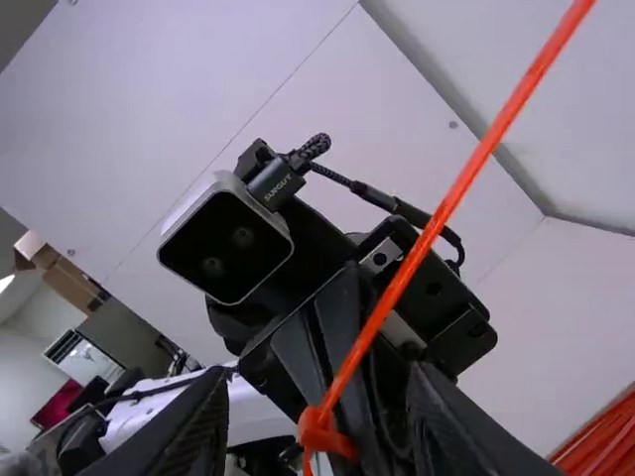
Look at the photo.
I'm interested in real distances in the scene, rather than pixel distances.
### Can you measure the point at 95,295 to the point at 256,106?
~2388mm

### From the camera, how far is the point at 592,345?
~571mm

### Need depth of the point at 66,356 from the camera.
~4911mm

### Verify: the point at 125,278 has smaller depth from the camera than the point at 95,295. (yes/no)
yes

### From where this photo was taken, how far away is the point at 196,308?
~839mm

### How far is the point at 199,142 from where the picture was taken?
~764mm

